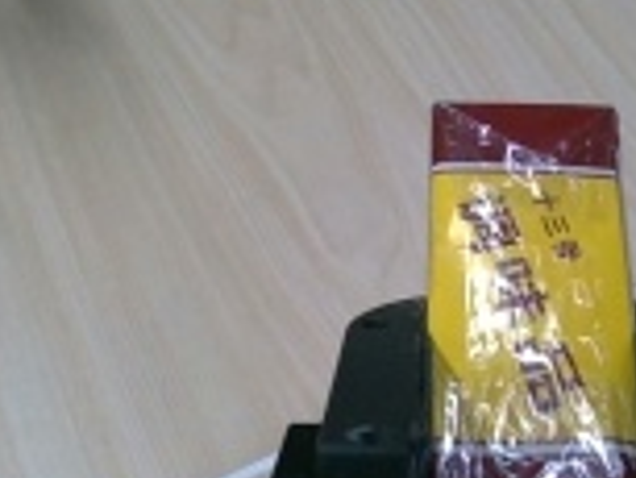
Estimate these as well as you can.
How far away does the box at pixel column 534, row 355 sit from the point where this was shot?
A. 32.2 in
B. 15.2 in
C. 3.4 in
D. 7.2 in
C
Give me the range from the camera to point column 97, row 68.
A. 9.3 in
B. 15.6 in
B
camera to point column 592, row 380 distance pls
A. 2.1 in
B. 5.2 in
C. 3.3 in
D. 1.4 in
C
From this vantage point, how far off is point column 226, row 276?
A. 3.1 in
B. 13.0 in
C. 26.7 in
D. 6.4 in
B
How far back from the lens is point column 309, row 168?
A. 13.8 in
B. 38.1 in
C. 22.9 in
D. 63.2 in
A
How far apart are point column 155, row 426 and the box at pixel column 534, row 355 in real space, point to point?
A. 9.3 in
B. 2.5 in
C. 4.9 in
D. 1.3 in
A
